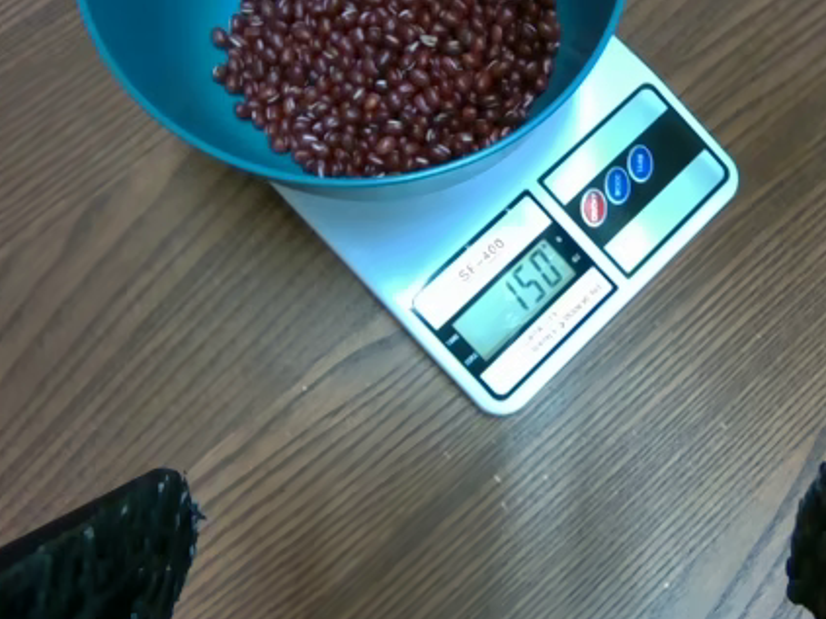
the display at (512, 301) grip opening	2.1cm
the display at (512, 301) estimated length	5.2cm
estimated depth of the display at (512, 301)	25.9cm
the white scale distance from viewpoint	25.9cm
